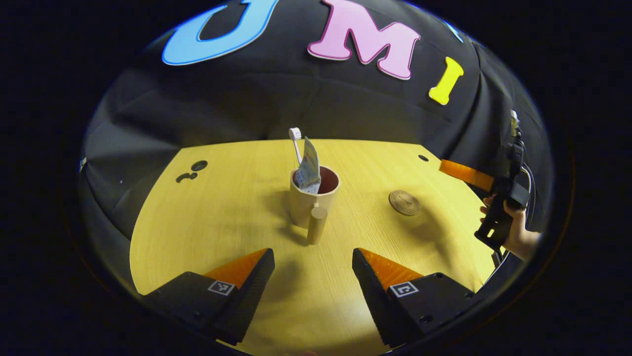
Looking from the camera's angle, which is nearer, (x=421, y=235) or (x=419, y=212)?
(x=421, y=235)

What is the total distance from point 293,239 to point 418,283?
0.219 meters

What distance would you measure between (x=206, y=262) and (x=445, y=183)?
74.6 centimetres

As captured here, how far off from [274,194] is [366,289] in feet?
0.917

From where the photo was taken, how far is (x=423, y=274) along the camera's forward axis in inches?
7.89

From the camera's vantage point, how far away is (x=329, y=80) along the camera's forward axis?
349 mm

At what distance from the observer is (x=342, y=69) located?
320 mm

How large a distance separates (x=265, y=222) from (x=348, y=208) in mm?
171

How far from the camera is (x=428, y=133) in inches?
23.07

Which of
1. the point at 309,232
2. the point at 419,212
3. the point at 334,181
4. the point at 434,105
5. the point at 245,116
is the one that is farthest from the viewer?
the point at 434,105

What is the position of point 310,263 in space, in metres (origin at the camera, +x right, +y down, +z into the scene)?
(-0.008, 0.146, 0.219)

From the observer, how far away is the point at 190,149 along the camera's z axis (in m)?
0.428

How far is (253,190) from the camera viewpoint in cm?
33.0

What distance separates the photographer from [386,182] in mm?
411

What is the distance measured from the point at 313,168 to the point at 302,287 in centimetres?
19.6

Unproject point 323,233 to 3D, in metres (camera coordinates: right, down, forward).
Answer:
(0.014, 0.104, 0.269)

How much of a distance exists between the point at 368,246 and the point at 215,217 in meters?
0.294

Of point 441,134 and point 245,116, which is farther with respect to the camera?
point 441,134

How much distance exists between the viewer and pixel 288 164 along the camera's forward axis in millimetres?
424

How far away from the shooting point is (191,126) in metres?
0.354

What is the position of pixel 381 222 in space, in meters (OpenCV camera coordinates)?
(0.138, 0.095, 0.301)

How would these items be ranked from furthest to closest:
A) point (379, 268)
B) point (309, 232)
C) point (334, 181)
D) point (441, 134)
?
point (441, 134) > point (334, 181) > point (309, 232) > point (379, 268)

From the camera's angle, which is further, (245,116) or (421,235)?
(245,116)
